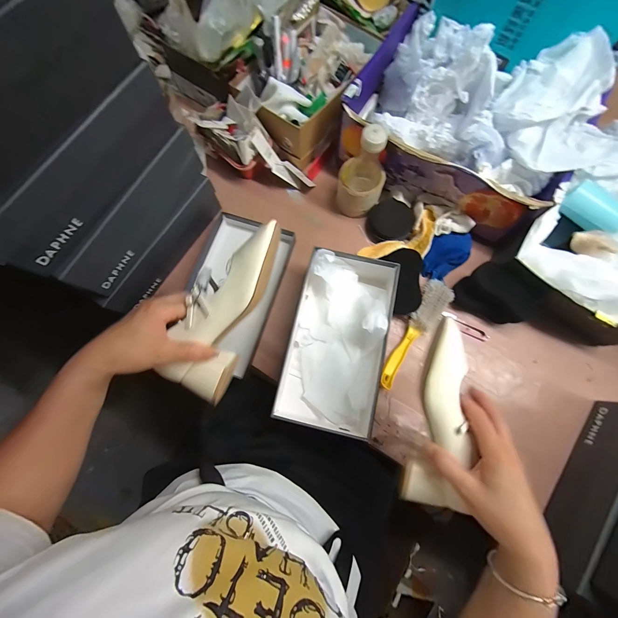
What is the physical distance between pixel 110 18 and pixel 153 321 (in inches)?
12.85

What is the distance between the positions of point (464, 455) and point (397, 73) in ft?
2.121

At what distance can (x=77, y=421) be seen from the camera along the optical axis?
0.291 metres

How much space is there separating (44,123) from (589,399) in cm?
89.7

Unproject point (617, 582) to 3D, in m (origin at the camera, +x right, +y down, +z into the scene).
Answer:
(0.442, 0.392, 0.394)

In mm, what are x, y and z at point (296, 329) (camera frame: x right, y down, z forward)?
(-24, 38, 522)

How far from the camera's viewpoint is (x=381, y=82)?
1.878 feet

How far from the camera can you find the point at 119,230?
16.73 inches

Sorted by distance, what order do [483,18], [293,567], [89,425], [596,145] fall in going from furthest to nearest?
[483,18], [596,145], [89,425], [293,567]

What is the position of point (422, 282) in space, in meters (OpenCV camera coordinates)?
(0.226, -0.053, 0.549)

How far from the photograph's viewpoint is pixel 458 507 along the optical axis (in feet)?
1.008

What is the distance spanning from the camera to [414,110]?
532 millimetres

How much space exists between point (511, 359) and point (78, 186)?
745mm

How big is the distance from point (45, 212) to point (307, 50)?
26.38 inches

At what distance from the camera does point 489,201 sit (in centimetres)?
48.8

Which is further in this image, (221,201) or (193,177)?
(221,201)

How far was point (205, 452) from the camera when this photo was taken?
45.1 cm

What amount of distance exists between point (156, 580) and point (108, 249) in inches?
16.34

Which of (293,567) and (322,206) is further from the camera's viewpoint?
(322,206)

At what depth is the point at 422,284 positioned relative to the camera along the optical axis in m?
0.543

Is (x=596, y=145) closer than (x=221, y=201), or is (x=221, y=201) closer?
(x=596, y=145)

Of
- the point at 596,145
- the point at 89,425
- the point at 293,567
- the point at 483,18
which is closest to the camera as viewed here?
the point at 293,567

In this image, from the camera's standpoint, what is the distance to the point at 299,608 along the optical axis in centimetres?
22.5
